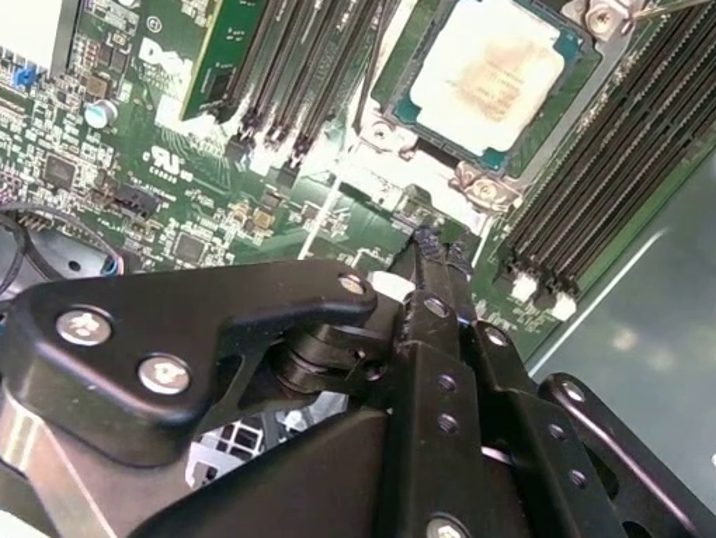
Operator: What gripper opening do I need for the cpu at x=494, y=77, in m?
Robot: 0.043
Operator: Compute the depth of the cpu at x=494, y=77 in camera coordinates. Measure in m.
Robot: 0.192
